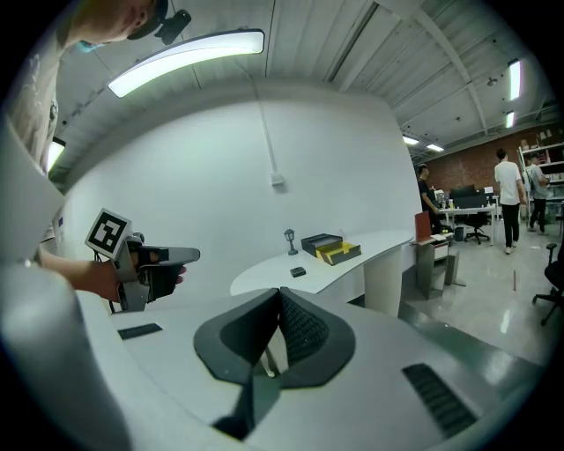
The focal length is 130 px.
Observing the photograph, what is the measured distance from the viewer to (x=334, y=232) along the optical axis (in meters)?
1.119

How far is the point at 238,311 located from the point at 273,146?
3.925ft

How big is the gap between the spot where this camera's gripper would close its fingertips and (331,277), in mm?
484

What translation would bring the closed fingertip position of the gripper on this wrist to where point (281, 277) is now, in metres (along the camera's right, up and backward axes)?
(-0.001, -0.209, -0.507)

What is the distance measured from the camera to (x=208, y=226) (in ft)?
3.060

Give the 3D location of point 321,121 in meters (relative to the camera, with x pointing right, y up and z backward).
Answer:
(0.383, 1.030, -1.127)

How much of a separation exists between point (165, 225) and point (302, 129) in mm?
1464

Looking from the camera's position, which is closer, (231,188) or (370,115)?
(231,188)

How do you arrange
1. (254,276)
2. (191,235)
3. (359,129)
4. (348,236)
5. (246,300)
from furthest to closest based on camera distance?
1. (359,129)
2. (348,236)
3. (191,235)
4. (254,276)
5. (246,300)

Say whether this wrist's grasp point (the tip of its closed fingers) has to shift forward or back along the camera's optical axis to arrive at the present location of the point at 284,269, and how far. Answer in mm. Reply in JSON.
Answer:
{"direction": "forward", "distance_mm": 603}

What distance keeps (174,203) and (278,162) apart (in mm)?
910

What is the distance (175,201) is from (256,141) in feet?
2.695

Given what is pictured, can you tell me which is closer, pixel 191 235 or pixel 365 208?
pixel 191 235

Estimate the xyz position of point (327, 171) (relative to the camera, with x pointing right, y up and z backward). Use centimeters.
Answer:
(39.7, 46.4, -112.1)

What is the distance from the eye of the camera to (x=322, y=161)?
43.90 inches

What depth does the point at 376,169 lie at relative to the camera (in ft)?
4.074

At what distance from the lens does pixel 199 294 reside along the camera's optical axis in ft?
2.948

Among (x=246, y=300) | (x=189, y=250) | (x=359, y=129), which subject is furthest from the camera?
(x=359, y=129)

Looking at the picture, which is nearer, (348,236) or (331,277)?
(331,277)

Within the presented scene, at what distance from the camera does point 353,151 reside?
118.7 cm

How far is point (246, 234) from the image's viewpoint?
0.985 meters

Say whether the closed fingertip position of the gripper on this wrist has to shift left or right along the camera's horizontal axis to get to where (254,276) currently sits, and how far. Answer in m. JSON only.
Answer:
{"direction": "left", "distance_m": 0.151}

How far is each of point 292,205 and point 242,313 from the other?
1.011 m

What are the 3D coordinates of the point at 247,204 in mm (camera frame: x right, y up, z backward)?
(-276, 138, -992)

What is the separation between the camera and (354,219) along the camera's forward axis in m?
1.164

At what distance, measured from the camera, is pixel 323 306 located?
0.074m

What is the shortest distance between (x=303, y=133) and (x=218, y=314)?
1.370 m
